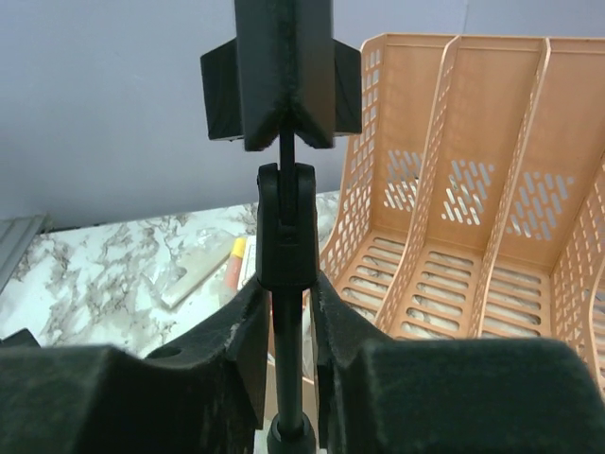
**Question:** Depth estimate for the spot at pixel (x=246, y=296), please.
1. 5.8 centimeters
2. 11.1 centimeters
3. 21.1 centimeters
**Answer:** 2. 11.1 centimeters

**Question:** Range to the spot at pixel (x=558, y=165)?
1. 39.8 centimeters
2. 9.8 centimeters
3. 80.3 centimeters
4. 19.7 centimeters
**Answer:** 1. 39.8 centimeters

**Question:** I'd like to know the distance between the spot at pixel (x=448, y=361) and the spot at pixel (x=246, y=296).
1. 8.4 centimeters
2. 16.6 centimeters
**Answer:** 1. 8.4 centimeters

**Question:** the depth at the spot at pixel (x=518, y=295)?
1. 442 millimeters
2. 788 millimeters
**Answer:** 1. 442 millimeters

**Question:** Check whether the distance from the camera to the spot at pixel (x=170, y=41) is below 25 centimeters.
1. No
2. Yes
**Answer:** 1. No

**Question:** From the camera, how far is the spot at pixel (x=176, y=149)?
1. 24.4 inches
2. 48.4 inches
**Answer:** 1. 24.4 inches

